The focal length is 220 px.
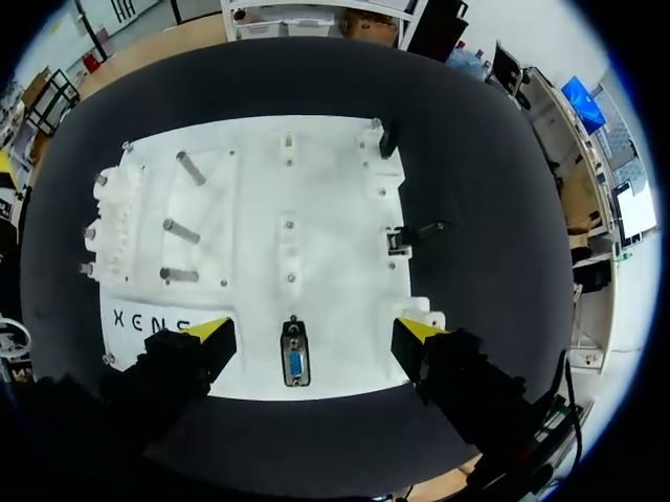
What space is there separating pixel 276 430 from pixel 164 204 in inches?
8.61

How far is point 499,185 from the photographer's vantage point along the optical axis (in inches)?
8.36

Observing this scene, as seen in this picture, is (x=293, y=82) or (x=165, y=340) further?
(x=293, y=82)

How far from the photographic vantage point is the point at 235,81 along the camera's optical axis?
20.2cm

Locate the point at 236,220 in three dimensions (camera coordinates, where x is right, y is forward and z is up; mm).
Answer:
(-67, 161, 19)

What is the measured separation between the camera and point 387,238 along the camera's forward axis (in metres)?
0.154

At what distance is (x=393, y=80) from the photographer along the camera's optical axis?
228mm

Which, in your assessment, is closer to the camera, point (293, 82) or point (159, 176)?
point (159, 176)

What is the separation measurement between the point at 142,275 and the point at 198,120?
0.551 ft

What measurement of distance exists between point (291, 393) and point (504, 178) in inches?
13.72

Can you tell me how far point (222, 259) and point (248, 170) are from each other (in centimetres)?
7.7

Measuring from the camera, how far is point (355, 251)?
0.166 m

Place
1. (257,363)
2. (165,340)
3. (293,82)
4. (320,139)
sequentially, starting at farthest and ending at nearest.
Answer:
(293,82) → (320,139) → (257,363) → (165,340)

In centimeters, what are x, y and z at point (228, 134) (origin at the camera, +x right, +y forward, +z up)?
(-9.0, 17.9, 10.5)

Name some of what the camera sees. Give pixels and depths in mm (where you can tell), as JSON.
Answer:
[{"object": "ribbed white block", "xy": [110, 214]}, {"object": "blue-faced multi-pin plug", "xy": [296, 364], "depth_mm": 106}, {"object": "small black connector", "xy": [386, 137], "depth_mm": 146}]

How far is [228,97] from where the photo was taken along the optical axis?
0.195 metres

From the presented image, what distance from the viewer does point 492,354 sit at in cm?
16.7

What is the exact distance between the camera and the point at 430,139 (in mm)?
209
